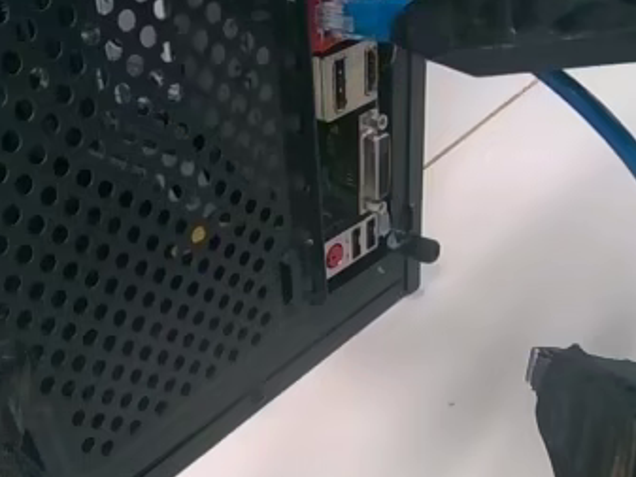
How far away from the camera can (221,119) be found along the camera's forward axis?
0.203 m

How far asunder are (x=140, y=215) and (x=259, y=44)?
0.188 ft

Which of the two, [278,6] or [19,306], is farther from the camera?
[278,6]

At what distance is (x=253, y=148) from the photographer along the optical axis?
0.216 metres

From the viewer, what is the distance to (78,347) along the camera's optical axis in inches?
7.27

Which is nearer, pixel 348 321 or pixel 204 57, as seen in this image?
pixel 204 57

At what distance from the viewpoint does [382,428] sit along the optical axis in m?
0.247

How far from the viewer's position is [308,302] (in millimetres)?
258

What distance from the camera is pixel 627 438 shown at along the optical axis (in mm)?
80

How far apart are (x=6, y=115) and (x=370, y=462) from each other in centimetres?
15.1

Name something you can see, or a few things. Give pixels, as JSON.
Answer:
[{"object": "mesh vent", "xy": [144, 174]}]

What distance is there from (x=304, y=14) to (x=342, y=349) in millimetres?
123

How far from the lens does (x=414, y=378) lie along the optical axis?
26.6 cm

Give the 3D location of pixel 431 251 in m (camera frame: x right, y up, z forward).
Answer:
(0.043, -0.006, 0.298)

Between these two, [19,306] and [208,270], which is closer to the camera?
[19,306]

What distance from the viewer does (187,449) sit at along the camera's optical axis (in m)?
0.230

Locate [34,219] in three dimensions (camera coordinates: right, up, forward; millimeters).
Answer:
(-66, 5, 167)
